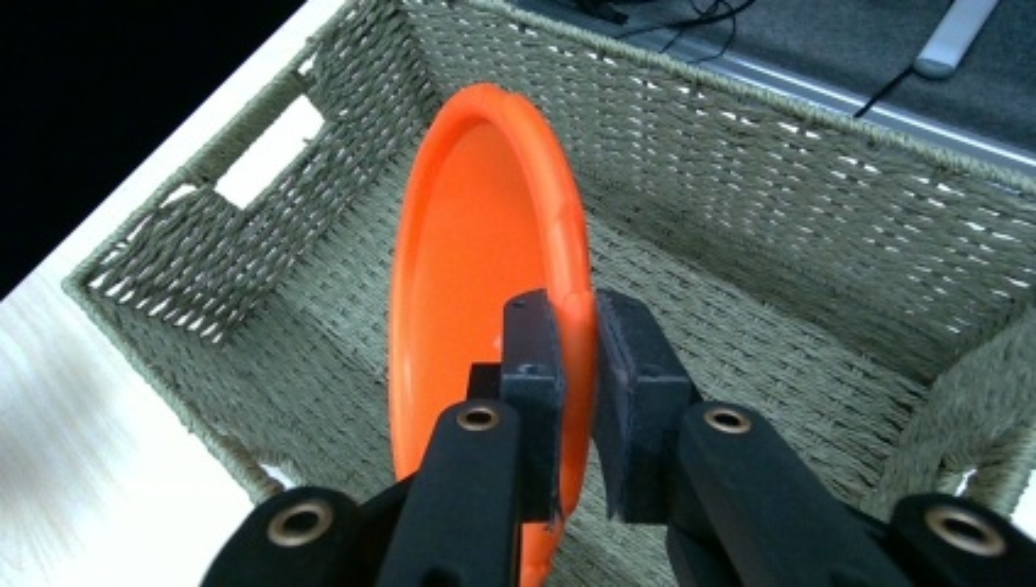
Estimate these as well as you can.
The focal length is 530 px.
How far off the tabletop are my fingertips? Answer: around 203 mm
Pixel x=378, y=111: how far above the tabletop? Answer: around 49 mm
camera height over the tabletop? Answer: around 308 mm
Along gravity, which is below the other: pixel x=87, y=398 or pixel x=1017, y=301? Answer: pixel x=87, y=398
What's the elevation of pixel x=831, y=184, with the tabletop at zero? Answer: around 78 mm
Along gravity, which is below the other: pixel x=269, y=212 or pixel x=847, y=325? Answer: pixel x=847, y=325
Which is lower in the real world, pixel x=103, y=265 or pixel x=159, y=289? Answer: pixel x=159, y=289
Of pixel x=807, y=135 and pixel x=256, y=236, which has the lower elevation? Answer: pixel x=256, y=236
